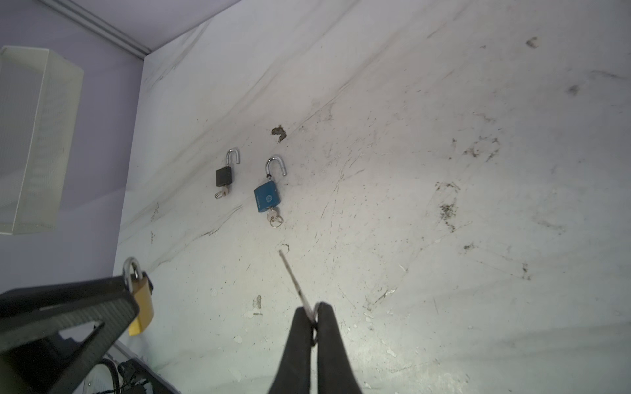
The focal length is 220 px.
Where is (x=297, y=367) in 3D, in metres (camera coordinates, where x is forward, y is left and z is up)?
(0.063, 0.004, -0.047)

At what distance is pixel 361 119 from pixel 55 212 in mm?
615

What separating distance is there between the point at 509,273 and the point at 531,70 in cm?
17.9

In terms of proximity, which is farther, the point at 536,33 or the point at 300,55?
the point at 300,55

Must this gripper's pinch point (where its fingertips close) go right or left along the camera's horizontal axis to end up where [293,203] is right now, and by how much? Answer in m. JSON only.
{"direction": "left", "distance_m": 0.026}

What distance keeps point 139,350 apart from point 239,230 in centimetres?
37.8

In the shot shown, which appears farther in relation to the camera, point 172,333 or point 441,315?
point 172,333

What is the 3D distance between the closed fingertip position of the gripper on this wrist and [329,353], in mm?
29

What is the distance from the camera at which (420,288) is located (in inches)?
9.17

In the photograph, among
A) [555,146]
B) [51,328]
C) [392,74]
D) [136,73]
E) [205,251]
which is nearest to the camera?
[51,328]

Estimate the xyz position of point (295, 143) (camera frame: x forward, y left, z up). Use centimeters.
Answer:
(33.5, 2.4, 6.6)

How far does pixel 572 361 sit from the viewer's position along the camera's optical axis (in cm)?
17.6

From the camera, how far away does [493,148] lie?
0.217m

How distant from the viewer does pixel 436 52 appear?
253mm

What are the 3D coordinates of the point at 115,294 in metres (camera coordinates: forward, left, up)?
(0.130, 0.116, -0.057)

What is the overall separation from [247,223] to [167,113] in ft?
1.230

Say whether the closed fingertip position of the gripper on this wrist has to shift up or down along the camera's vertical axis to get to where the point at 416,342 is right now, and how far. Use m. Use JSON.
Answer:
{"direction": "down", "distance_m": 0.096}

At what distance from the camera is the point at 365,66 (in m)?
0.294

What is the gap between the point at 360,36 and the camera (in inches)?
11.94

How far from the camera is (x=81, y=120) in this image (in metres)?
0.563

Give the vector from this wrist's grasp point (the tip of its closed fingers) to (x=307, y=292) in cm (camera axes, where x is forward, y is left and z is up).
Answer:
(20.1, 0.5, -7.7)

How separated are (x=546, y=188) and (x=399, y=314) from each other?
175 millimetres

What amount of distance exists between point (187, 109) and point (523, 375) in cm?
63.8

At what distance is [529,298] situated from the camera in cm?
19.1

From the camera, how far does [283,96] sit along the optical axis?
36.0cm

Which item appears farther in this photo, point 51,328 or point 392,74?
point 392,74

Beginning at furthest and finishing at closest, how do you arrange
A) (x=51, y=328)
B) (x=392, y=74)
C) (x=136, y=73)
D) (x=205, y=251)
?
(x=136, y=73) → (x=205, y=251) → (x=392, y=74) → (x=51, y=328)
